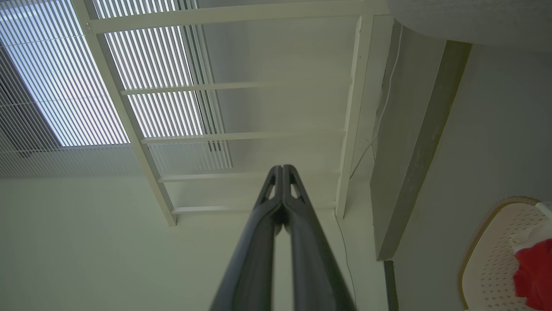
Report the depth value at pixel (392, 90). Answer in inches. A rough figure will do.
31

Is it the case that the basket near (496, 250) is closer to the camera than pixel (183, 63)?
yes

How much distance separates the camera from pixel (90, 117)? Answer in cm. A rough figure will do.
103

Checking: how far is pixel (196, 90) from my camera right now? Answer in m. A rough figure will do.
0.76

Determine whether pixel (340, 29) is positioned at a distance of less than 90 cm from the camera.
yes

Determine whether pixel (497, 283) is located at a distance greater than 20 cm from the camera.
yes

